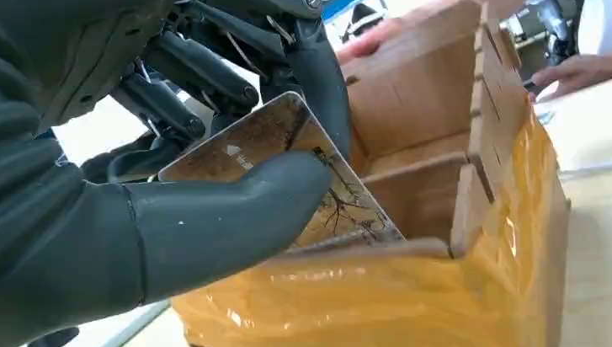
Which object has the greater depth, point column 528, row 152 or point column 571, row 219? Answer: point column 571, row 219
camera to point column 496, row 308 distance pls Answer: 92 mm
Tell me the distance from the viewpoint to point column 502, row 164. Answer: 128 mm
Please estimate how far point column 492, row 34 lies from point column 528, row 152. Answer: 60 mm
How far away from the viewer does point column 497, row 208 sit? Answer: 113 mm
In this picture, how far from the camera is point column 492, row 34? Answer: 170 mm
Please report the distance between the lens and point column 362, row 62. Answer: 232 mm
